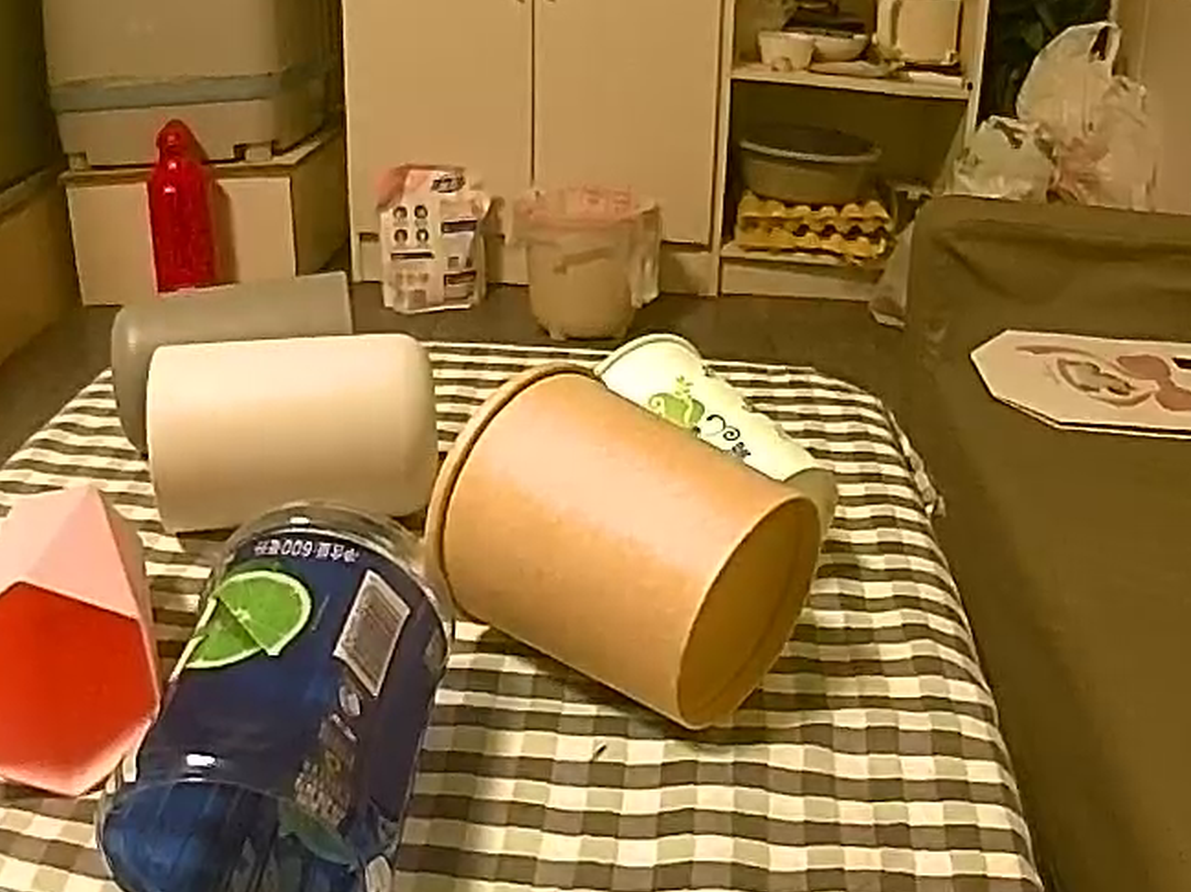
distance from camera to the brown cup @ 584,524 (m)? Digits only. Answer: 0.304
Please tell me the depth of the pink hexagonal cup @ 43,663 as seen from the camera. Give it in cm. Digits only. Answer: 28.2
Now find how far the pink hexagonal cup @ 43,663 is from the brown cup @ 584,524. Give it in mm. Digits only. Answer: 150
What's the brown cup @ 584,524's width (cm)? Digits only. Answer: 7.2
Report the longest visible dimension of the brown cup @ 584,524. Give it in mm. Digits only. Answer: 111
